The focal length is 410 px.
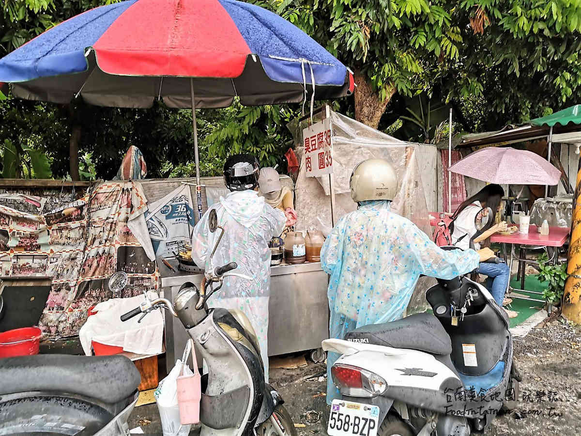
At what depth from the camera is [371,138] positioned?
5152mm

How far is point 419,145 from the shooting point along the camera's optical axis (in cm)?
698

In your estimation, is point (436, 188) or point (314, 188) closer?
point (314, 188)

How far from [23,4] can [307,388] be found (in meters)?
4.81

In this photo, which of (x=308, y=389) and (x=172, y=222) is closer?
(x=308, y=389)

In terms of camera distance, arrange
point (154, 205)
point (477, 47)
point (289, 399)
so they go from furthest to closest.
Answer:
point (477, 47)
point (154, 205)
point (289, 399)

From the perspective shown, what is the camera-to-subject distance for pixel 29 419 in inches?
61.4

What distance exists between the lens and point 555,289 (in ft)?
16.6

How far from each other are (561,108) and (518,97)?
39.2 inches

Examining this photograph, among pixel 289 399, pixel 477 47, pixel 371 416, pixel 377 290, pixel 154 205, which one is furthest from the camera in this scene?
pixel 477 47

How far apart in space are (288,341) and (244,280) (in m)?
1.11

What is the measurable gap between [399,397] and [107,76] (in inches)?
161

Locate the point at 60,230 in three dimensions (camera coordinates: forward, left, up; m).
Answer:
(4.41, 2.46, -0.13)

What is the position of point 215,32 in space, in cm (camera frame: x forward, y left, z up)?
(261, 48, 118)

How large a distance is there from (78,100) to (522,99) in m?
8.04

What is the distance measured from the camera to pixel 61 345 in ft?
13.6

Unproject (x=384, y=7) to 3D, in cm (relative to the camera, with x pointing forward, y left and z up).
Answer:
(489, -111, 250)

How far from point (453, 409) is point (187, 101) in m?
4.41

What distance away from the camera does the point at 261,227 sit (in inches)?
113

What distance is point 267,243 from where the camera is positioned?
3193 mm

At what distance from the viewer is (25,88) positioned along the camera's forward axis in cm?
380

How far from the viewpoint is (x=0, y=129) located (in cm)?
686

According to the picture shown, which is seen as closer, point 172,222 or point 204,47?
point 204,47
